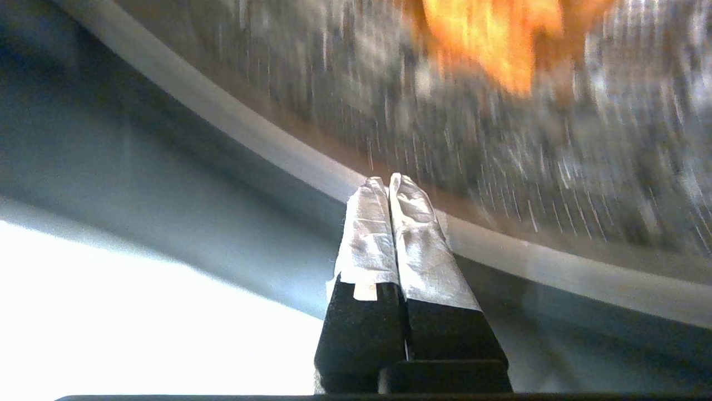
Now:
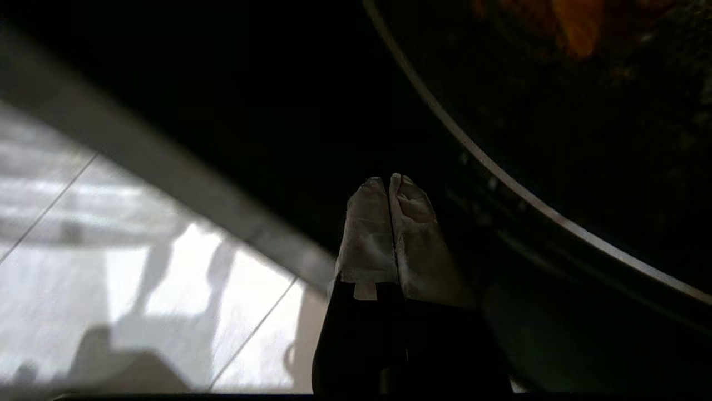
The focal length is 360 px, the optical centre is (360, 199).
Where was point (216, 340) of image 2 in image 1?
out of view
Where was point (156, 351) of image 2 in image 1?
out of view
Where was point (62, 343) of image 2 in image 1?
out of view
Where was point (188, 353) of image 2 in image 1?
out of view
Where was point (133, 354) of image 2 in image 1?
out of view
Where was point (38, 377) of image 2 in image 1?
out of view
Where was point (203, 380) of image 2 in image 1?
out of view
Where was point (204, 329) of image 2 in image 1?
out of view
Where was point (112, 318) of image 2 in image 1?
out of view
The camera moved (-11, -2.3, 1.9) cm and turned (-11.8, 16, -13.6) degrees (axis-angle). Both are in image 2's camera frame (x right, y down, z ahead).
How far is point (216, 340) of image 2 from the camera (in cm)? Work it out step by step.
Match in image 1: out of view, so can't triangulate
Depth by eye ≈ 54.2 cm
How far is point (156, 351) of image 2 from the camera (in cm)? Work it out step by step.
Match in image 1: out of view, so can't triangulate
Depth by eye ≈ 52.8 cm
